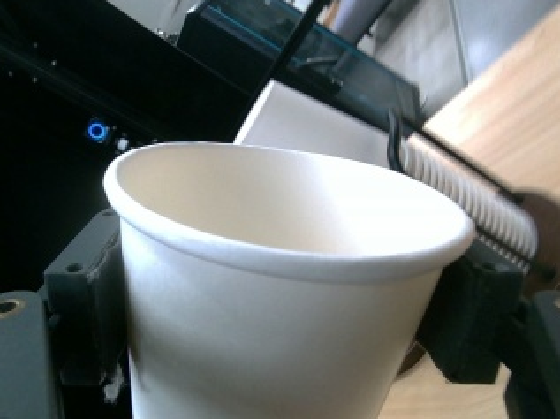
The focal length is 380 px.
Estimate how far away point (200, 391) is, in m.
0.064
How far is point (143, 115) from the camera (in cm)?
161.0
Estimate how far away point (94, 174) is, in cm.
165.7
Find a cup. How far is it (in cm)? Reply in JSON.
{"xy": [255, 220], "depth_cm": 10.6}
